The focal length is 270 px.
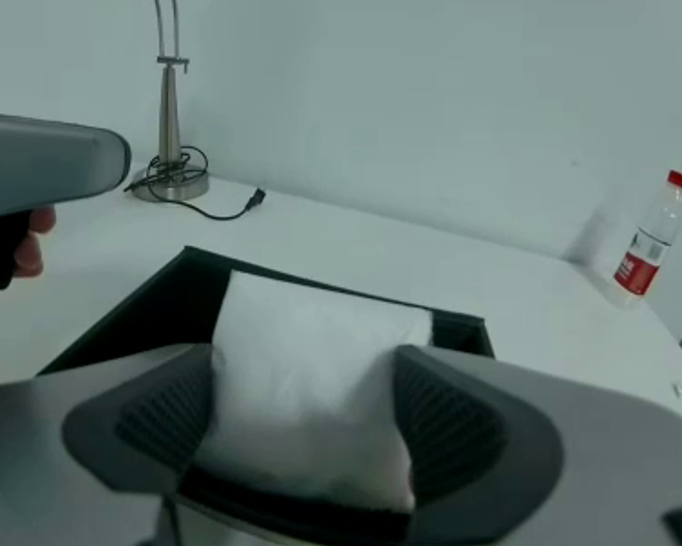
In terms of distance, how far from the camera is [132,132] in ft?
1.76

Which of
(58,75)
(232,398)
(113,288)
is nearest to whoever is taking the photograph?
(232,398)

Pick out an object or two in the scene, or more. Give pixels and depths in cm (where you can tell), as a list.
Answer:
- red-capped bottle (648, 235)
- open black container (147, 304): 13.9 cm
- white tissue pack (303, 385): 9.4 cm
- silver desk lamp (165, 60): 30.2 cm

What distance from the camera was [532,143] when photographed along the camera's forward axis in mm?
389

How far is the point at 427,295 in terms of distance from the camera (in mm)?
337

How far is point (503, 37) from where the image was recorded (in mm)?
307

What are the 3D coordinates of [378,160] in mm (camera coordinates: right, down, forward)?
(73, -201, 467)

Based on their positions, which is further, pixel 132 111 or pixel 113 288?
pixel 132 111

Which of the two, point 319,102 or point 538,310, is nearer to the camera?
point 538,310

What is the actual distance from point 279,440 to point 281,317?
4.4cm

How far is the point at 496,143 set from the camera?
0.41m

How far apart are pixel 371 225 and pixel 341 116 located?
0.20 metres

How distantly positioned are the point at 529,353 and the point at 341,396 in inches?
11.01

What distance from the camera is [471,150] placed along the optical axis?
1.385ft

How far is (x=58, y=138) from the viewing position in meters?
0.05

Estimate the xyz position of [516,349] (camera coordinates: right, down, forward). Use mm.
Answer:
(189, 88, 281)

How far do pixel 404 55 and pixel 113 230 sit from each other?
1.774 ft

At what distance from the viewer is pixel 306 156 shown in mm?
495
